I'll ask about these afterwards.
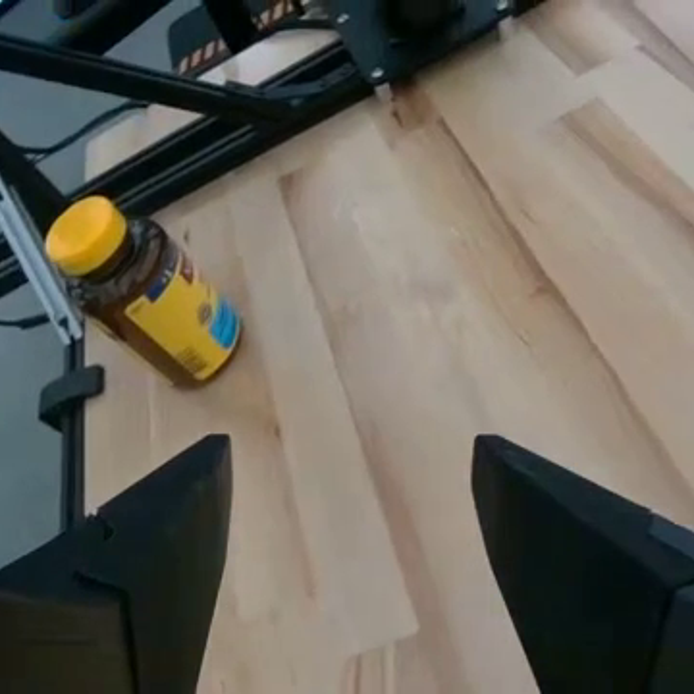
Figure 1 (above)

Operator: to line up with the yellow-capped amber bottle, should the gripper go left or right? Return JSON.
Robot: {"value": "left"}
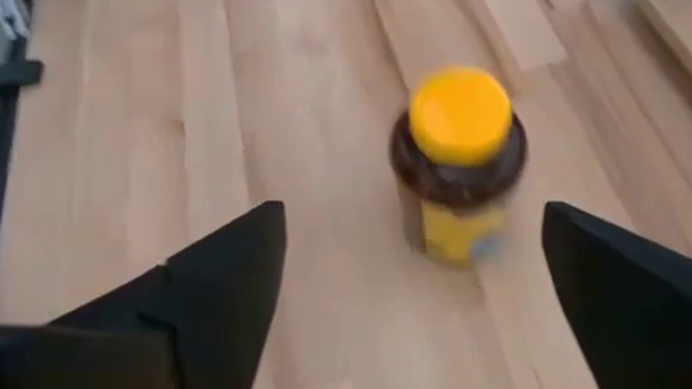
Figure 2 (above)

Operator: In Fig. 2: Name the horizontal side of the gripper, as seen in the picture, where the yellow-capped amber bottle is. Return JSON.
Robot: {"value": "right"}
